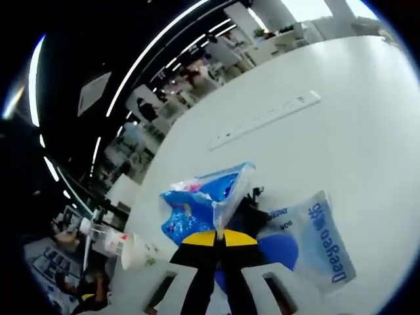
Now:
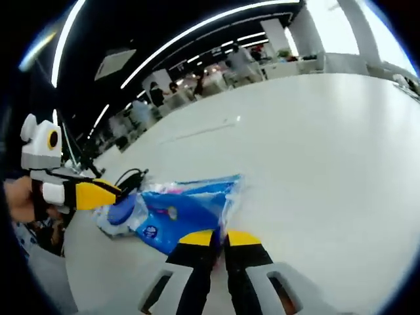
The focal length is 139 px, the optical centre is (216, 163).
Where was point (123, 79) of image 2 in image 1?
[107, 106]
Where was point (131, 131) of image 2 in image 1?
[131, 155]
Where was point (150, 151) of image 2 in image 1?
[202, 163]
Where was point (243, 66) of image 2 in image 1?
[228, 53]
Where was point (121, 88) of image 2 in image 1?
[107, 116]
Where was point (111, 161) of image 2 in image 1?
[124, 191]
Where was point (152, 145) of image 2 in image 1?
[195, 155]
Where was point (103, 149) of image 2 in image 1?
[109, 182]
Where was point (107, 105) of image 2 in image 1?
[99, 137]
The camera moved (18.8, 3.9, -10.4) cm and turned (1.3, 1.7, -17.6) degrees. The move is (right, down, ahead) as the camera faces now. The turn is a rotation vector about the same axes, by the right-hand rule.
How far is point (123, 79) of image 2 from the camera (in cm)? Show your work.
In image 1: (107, 106)
Lens distortion: too large to triangulate
Estimated depth ≈ 333.5 cm
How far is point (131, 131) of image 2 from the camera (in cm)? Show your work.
In image 1: (131, 155)
Lens distortion: too large to triangulate
Estimated depth ≈ 416.3 cm
